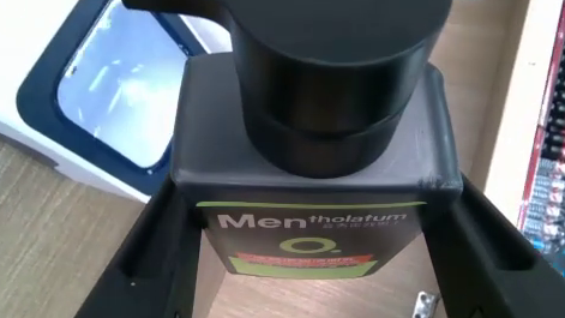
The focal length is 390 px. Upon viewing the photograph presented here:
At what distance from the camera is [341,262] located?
0.13m

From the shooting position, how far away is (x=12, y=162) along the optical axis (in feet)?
0.64

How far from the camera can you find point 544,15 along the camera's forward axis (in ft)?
1.28

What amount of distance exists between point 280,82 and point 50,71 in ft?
0.29

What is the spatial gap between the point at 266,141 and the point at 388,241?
0.06 metres

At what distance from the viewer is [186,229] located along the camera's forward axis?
9.2cm

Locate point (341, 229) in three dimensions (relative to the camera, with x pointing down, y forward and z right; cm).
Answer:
(1.9, 10.6, 1.6)

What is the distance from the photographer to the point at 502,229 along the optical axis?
0.290 feet

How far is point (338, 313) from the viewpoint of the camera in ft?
1.25

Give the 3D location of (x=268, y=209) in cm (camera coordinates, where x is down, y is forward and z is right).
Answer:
(1.2, 9.5, -0.4)

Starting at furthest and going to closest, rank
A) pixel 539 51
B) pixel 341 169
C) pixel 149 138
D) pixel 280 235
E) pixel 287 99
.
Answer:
pixel 539 51, pixel 149 138, pixel 280 235, pixel 341 169, pixel 287 99

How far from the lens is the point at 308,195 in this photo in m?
0.09

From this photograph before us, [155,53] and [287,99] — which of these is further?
[155,53]

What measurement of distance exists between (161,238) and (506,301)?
2.80 inches

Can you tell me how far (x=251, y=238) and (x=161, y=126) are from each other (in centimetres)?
6.5

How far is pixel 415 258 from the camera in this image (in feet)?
1.29

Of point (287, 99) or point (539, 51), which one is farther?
point (539, 51)

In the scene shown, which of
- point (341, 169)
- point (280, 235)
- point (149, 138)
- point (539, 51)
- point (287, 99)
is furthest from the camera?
point (539, 51)

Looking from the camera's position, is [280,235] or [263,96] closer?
[263,96]

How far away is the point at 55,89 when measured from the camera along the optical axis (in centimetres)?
11.4

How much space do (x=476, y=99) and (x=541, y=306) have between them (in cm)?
42.3

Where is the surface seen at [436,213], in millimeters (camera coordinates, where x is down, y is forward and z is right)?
(13, 96, 38)
